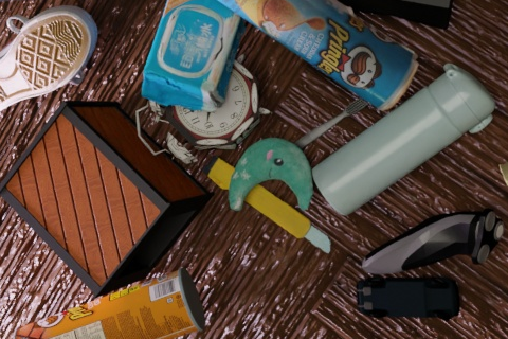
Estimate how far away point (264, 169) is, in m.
1.096
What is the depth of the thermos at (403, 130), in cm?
106.0
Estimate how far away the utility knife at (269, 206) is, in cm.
113.6
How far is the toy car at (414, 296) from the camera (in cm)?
106.3
